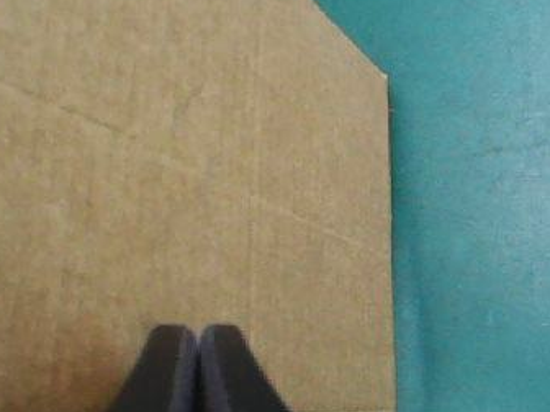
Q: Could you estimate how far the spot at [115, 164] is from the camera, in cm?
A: 13 centimetres
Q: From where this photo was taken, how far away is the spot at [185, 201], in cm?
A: 14 centimetres
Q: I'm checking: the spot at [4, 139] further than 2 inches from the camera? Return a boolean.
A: True
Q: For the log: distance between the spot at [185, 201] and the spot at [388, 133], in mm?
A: 116 millimetres
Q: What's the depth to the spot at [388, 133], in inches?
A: 10 inches
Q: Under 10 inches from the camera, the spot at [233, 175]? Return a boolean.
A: True
